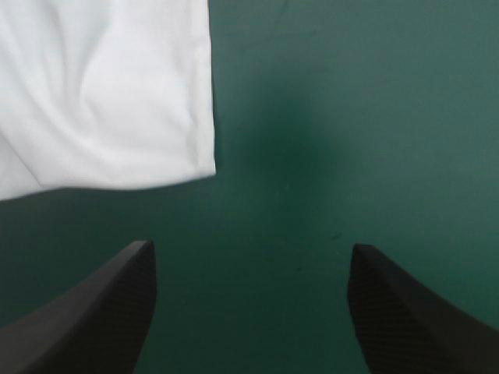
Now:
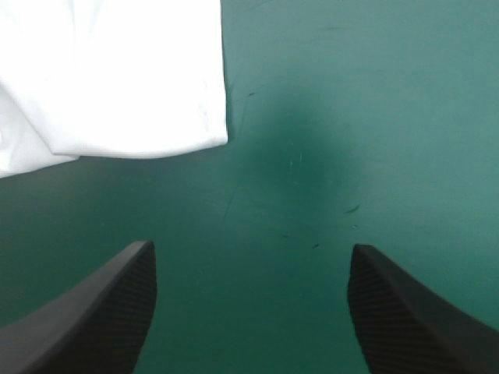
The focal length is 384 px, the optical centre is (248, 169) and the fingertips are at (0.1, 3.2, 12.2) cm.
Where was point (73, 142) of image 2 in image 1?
[61, 173]
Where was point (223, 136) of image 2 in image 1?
[211, 168]
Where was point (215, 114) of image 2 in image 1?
[203, 146]
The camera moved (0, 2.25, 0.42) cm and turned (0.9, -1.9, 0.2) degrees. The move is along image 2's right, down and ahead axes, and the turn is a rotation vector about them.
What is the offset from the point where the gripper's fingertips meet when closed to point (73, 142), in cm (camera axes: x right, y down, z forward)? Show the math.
Match in image 1: (61, 173)
Lens distortion: small
Corrected for the turn = (61, 173) rotated by (-0.9, 1.9, -0.2) degrees = (76, 180)
Parallax in y = 180 − 142 = 38 px
Pixels from centre = 180 − 169 = 11 px
Depth = (focal length × move down − pixels from centre × move ahead) ÷ parallax = (384 × 2.25 − 11 × 0.42) ÷ 38 = (864 − 4.62) ÷ 38 = 859.38 ÷ 38 = 22.6 cm
Right of the camera = (x − centre x) × depth ÷ focal length = (73 − 248) × 22.6 ÷ 384 = -10.3 cm
Down from the camera = (y − centre y) × depth ÷ focal length = (142 − 169) × 22.6 ÷ 384 = -1.6 cm
Offset = (right, down, depth) − fingertips = (-10.3, -1.6, 22.6) − (0.1, 3.2, 12.2) = (-10.4, -4.8, 10.4) cm
Between the fingers? no
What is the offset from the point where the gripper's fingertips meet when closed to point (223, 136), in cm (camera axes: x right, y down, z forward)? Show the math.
Match in image 1: (211, 168)
Lens distortion: small
Corrected for the turn = (211, 168) rotated by (-0.9, 1.9, -0.2) degrees = (224, 174)
Parallax in y = 174 − 136 = 38 px
Pixels from centre = 174 − 169 = 5 px
Depth = (focal length × move down − pixels from centre × move ahead) ÷ parallax = (384 × 2.25 − 5 × 0.42) ÷ 38 = (864 − 2.1) ÷ 38 = 861.9 ÷ 38 = 22.7 cm
Right of the camera = (x − centre x) × depth ÷ focal length = (223 − 248) × 22.7 ÷ 384 = -1.5 cm
Down from the camera = (y − centre y) × depth ÷ focal length = (136 − 169) × 22.7 ÷ 384 = -2.0 cm
Offset = (right, down, depth) − fingertips = (-1.5, -2.0, 22.7) − (0.1, 3.2, 12.2) = (-1.6, -5.2, 10.5) cm
Between the fingers? no
